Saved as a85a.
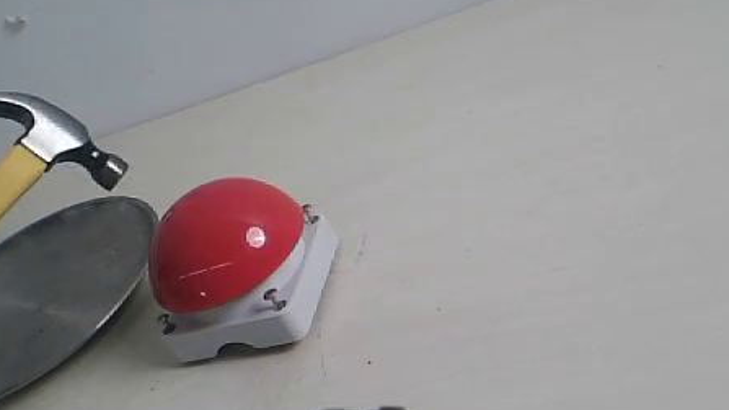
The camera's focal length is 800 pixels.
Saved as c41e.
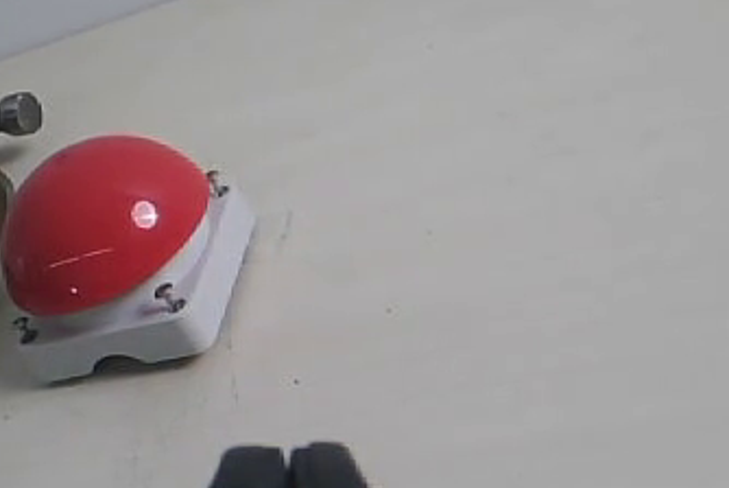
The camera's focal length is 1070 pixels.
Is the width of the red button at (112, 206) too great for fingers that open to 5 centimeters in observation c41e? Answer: Yes
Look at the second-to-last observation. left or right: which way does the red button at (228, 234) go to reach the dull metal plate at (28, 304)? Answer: left
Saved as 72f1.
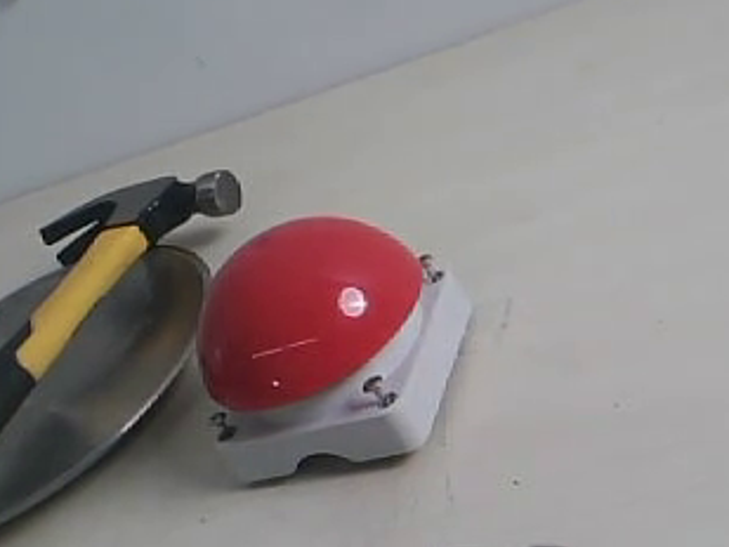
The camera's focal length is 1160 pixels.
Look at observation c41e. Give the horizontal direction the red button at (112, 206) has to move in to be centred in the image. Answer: right
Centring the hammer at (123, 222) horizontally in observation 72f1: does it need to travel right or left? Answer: right
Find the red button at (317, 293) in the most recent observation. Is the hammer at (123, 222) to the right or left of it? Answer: left
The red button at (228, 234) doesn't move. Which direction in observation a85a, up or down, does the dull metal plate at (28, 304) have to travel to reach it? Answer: up
